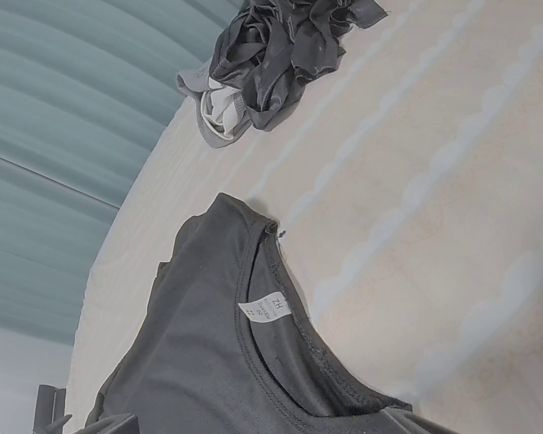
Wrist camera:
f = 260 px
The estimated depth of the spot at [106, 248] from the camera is 107.2 cm.
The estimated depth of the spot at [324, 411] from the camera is 11.4 cm.
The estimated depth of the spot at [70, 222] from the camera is 147.0 cm.
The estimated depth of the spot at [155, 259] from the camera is 43.9 cm.
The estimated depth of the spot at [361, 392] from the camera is 11.2 cm.
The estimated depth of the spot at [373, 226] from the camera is 16.4 cm.
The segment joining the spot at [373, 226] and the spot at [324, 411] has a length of 11.4 cm.
